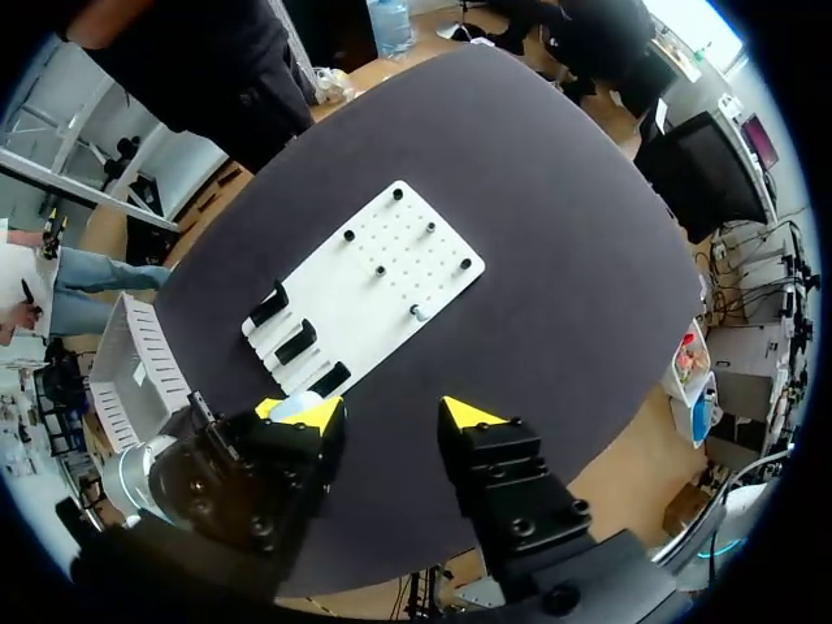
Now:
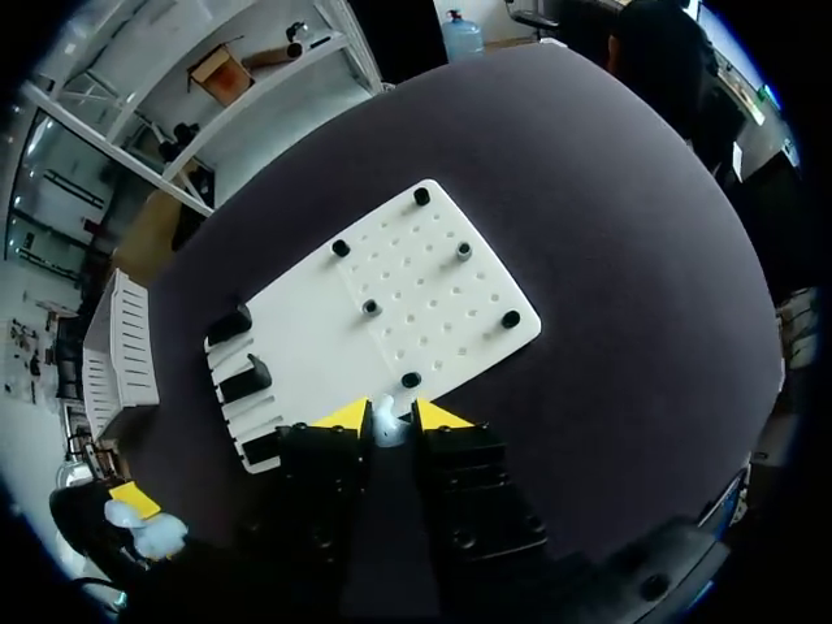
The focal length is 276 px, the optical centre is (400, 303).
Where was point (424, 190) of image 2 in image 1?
[399, 190]
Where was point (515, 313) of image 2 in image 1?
[468, 260]
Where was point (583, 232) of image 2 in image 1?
[505, 203]
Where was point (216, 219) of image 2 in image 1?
[215, 227]
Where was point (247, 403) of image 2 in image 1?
[298, 361]
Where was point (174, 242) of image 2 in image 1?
[128, 256]
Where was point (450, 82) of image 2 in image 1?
[400, 92]
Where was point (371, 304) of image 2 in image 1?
[380, 269]
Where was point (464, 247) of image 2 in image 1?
[431, 225]
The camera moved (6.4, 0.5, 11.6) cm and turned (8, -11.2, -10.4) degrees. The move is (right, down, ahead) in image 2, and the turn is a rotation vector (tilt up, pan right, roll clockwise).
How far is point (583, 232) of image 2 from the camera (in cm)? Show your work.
Same point in image 1: (505, 203)
Lens distortion: too large to triangulate
Estimated depth ≈ 18.8 cm
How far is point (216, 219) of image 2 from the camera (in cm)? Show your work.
Same point in image 1: (215, 227)
Lens distortion: too large to triangulate
Estimated depth ≈ 31.2 cm
